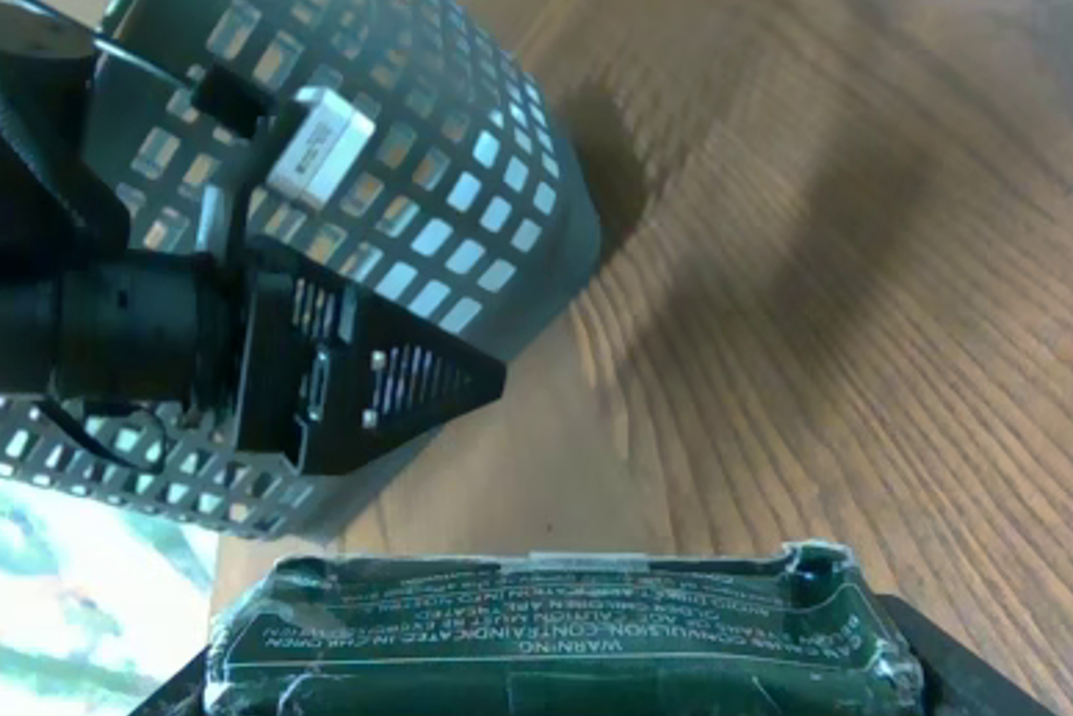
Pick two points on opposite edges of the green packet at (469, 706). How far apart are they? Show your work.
Real span ≈ 5.8 cm
Edges: (208, 706), (919, 706)
Span in the image = 919 − 208 = 711 px
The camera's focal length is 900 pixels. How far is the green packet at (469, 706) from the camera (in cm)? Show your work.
Distance = focal length × real span / span in the image = 900 × 5.8 / 711 = 7.3 cm
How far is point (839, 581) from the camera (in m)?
0.084
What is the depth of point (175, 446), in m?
0.558
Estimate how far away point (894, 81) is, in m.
0.399
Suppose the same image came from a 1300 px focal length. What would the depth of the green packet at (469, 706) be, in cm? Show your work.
Distance = focal length × real span / span in the image = 1300 × 5.8 / 711 = 10.6 cm
